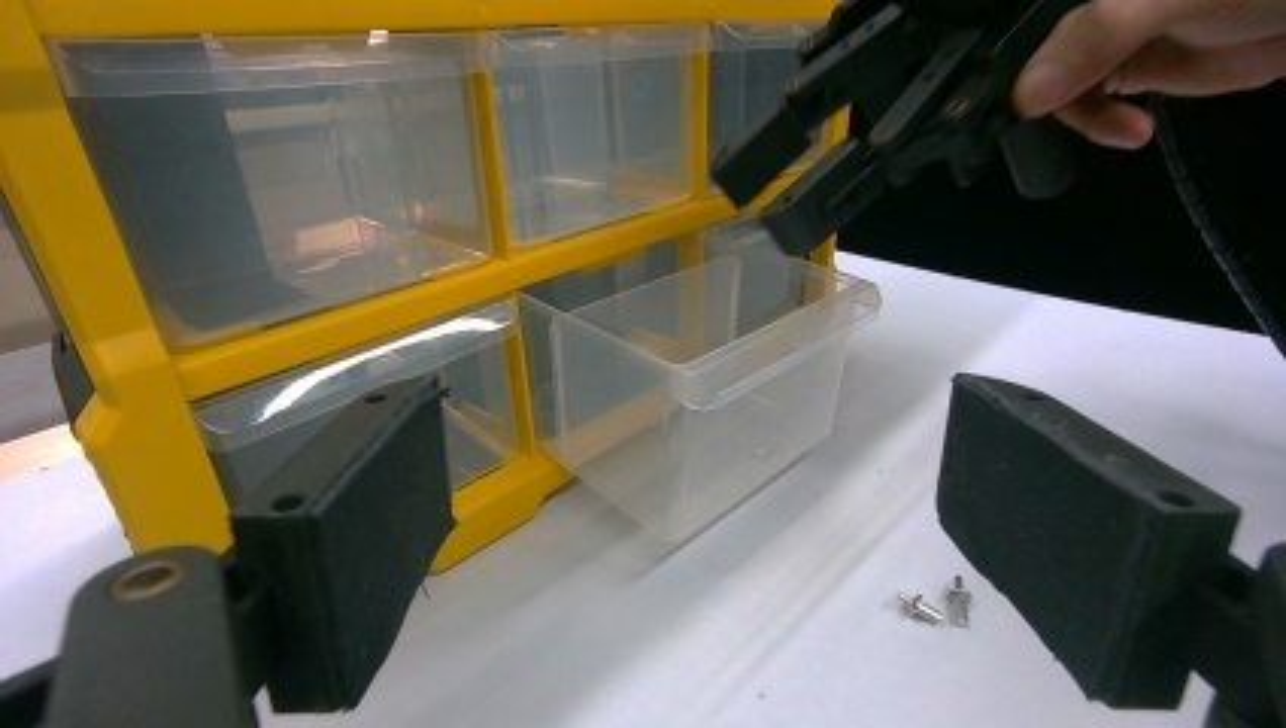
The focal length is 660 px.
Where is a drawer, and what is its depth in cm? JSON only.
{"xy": [714, 377], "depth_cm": 21.7}
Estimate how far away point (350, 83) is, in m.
0.190
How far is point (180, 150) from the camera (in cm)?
18.1
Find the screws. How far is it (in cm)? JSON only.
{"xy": [950, 605], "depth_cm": 25.6}
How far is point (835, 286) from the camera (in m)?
0.290
